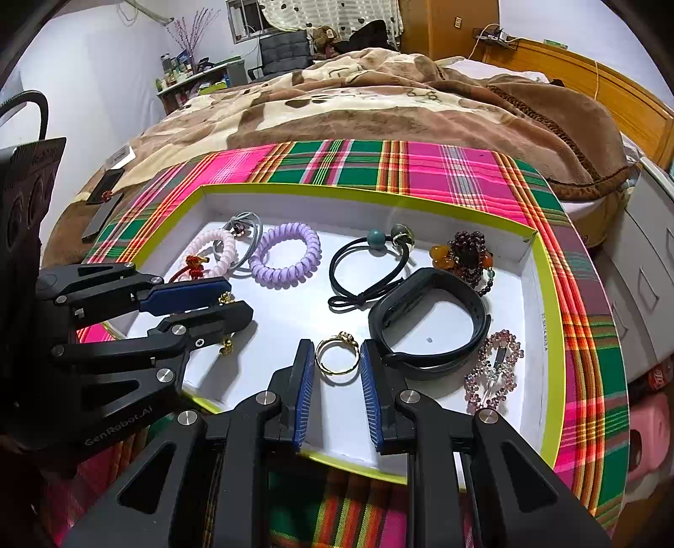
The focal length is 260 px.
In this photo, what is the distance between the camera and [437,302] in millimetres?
144

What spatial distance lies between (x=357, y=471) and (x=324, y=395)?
0.170ft

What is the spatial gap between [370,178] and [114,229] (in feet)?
1.139

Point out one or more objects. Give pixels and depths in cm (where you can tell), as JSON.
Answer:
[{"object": "gold ring", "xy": [344, 337]}, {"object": "tray", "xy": [295, 329], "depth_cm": 14.5}, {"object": "bead bracelet", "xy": [464, 253]}, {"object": "black cord tie", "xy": [376, 237]}, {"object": "plaid cloth", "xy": [421, 165], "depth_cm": 24.4}, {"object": "brown blanket", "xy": [337, 106], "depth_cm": 55.5}]

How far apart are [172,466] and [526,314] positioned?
185 millimetres

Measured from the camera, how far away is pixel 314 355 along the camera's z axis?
124 millimetres

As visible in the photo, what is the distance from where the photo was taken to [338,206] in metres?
0.180

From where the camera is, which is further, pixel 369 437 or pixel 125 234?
pixel 125 234

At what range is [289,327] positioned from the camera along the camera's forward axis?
0.480 ft

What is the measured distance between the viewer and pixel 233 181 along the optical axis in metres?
0.269

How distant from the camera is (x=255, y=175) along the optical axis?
0.268 meters

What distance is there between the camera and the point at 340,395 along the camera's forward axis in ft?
0.395

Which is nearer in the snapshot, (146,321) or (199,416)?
(199,416)

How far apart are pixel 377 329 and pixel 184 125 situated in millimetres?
1017

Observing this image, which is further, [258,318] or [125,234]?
[125,234]

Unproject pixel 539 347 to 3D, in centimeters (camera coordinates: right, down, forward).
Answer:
(11.1, 3.5, 10.5)

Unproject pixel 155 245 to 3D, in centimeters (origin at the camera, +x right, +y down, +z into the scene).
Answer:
(-15.0, -3.1, 17.7)

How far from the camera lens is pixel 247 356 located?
0.452 ft
